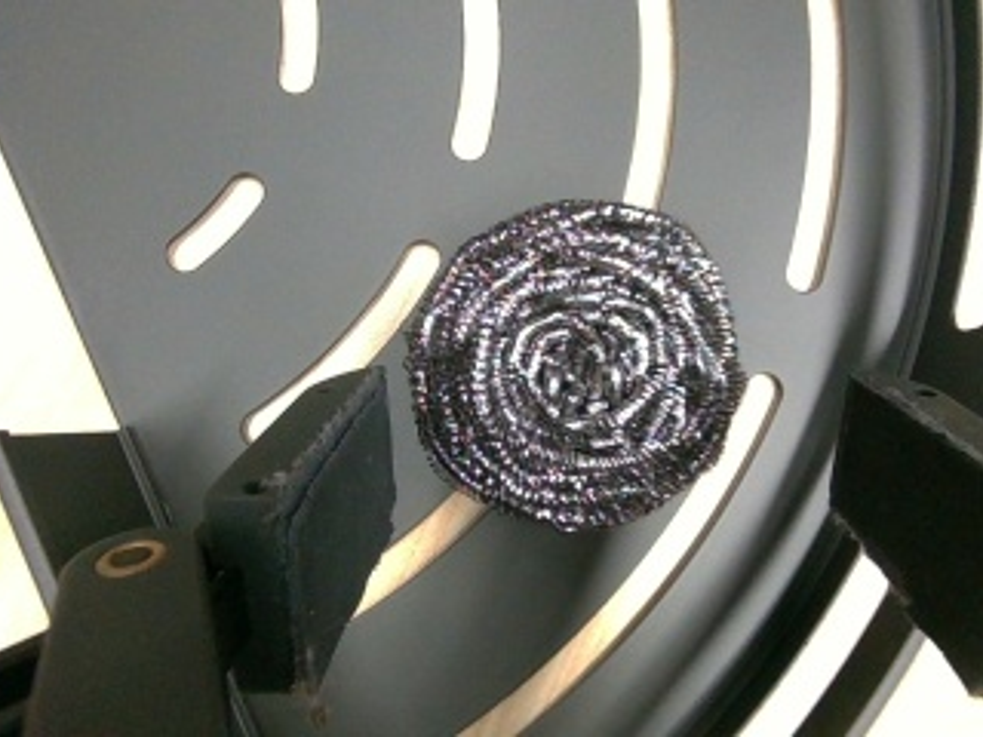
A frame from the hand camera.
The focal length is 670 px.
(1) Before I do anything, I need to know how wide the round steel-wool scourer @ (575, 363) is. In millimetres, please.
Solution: Approximately 55 mm.
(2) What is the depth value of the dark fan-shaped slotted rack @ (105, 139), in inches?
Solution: About 5.6 in from the camera.
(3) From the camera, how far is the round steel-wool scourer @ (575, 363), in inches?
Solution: Close to 4.2 in.
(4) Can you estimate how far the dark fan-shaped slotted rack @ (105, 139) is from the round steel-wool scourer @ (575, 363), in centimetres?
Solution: Somewhere around 11.8 cm.
